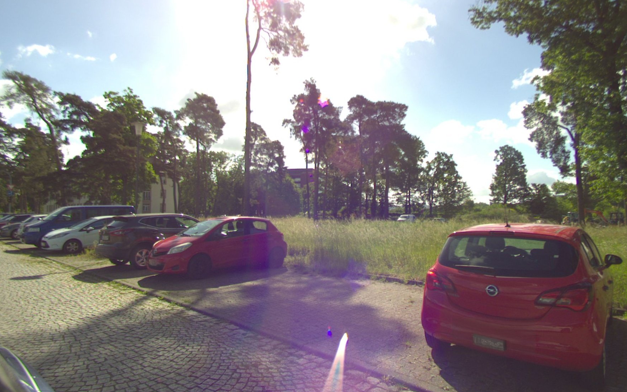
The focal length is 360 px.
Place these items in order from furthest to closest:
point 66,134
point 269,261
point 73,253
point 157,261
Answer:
point 66,134
point 73,253
point 269,261
point 157,261

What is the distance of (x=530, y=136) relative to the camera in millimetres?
41934

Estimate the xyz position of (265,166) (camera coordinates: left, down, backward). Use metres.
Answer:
(10.59, -6.24, -78.08)

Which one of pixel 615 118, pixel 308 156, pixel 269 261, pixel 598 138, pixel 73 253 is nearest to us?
pixel 269 261

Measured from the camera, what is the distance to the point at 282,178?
76988 mm

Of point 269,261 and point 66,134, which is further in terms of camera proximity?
point 66,134

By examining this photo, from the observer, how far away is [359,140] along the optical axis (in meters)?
58.6

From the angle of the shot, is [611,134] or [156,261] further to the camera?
[611,134]

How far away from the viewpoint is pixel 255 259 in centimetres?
975

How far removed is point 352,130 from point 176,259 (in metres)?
49.8

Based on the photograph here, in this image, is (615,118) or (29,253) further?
(615,118)

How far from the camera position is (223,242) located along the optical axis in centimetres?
894

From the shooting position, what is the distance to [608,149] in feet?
70.5

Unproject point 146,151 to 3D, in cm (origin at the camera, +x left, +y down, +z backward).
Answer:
(2439, -630, -5179)

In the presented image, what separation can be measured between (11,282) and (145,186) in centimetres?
4634

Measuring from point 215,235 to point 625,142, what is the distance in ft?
85.5

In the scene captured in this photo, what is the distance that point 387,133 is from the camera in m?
52.1

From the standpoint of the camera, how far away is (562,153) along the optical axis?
132 feet

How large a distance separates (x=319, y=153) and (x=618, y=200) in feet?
125

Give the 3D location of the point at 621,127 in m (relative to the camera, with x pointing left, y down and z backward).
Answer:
(-20.46, -4.40, -23.78)

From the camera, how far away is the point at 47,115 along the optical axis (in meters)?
50.2

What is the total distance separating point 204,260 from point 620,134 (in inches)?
1024

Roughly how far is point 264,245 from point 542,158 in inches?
1662
